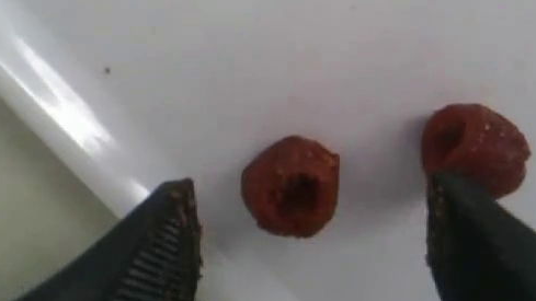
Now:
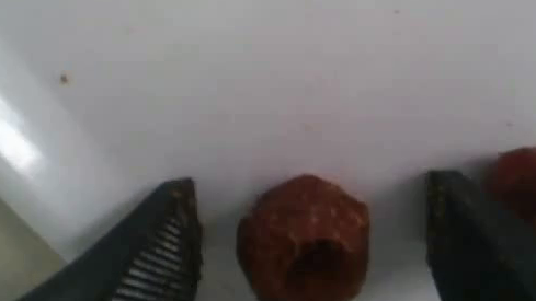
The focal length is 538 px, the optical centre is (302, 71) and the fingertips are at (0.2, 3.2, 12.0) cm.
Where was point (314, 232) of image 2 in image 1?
[296, 167]
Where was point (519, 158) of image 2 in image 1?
[445, 112]
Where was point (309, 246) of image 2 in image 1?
[293, 178]
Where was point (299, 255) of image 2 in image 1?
[286, 185]
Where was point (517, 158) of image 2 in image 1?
[445, 112]
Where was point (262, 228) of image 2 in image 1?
[259, 169]
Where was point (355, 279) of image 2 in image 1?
[329, 203]
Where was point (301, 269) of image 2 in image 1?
[289, 203]
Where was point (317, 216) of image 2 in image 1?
[298, 157]
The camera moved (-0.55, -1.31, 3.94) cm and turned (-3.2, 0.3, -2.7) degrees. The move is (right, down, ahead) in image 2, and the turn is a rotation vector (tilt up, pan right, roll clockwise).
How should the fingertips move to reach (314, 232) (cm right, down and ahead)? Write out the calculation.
In image 1: (296, 167)
Lens distortion: small
With the camera's turn undone = (296, 167) rotated by (3.2, -0.3, 2.7) degrees = (289, 136)
Parallax in y = 136 − 232 = -96 px
Pixels from centre = 136 − 71 = 65 px
Depth = (focal length × move down − pixels from centre × move ahead) / parallax = (538 × (-1.31) − 65 × 3.94) / (-96) = (-704.78 − 256.1) / (-96) = -960.88 / (-96) = 10.0 cm
Right of the camera = (x − centre x) × depth / focal length = (314 − 302) × 10.0 / 538 = 0.2 cm
Down from the camera = (y − centre y) × depth / focal length = (232 − 71) × 10.0 / 538 = 3.0 cm
Offset = (right, down, depth) − fingertips = (0.2, 3.0, 10.0) − (0.2, 3.2, 12.0) = (0.0, -0.2, -2.0) cm
If I closed now, would that point be between the fingertips? yes
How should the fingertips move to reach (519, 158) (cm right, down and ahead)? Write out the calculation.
In image 1: (445, 112)
Lens distortion: small
With the camera's turn undone = (445, 112) rotated by (3.2, -0.3, 2.7) degrees = (440, 88)
Parallax in x = 440 − 519 = -79 px
Pixels from centre = 440 − 302 = 138 px
Depth = (focal length × move right − pixels from centre × move ahead) / parallax = (538 × (-0.55) − 138 × 3.94) / (-79) = (-295.9 − 543.72) / (-79) = -839.62 / (-79) = 10.6 cm
Right of the camera = (x − centre x) × depth / focal length = (519 − 302) × 10.6 / 538 = 4.3 cm
Down from the camera = (y − centre y) × depth / focal length = (158 − 71) × 10.6 / 538 = 1.7 cm
Offset = (right, down, depth) − fingertips = (4.3, 1.7, 10.6) − (0.2, 3.2, 12.0) = (4.1, -1.5, -1.4) cm
If I closed now, would that point be between the fingertips? no
